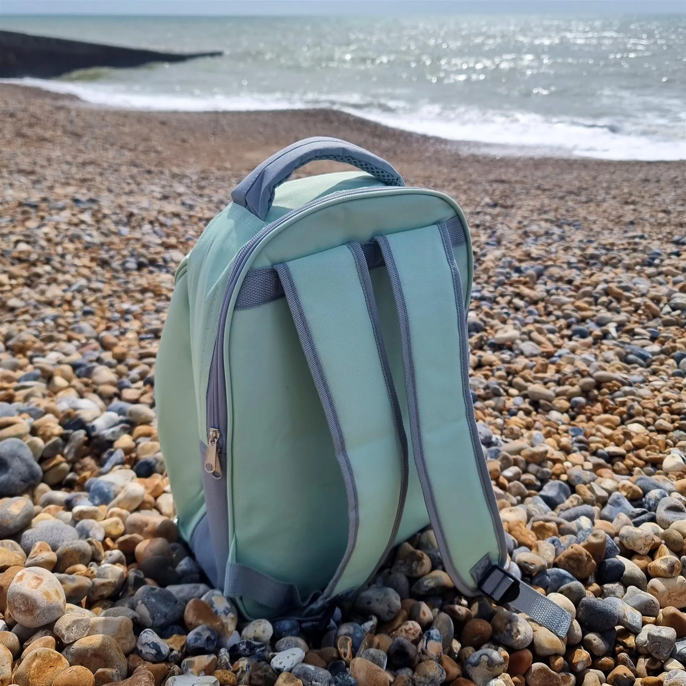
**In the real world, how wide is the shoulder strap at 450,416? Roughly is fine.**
about 0.05 metres

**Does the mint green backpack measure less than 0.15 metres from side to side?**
no

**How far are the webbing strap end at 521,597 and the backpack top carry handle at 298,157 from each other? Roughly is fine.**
about 0.43 metres

